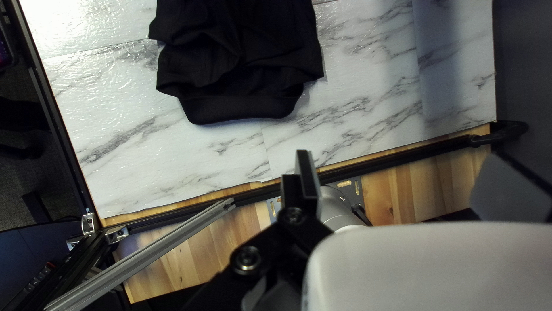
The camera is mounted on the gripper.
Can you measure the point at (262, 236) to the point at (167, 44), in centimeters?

44.4 cm.

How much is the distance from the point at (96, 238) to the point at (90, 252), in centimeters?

5.3 cm.

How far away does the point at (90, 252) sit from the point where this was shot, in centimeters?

44.8 cm.

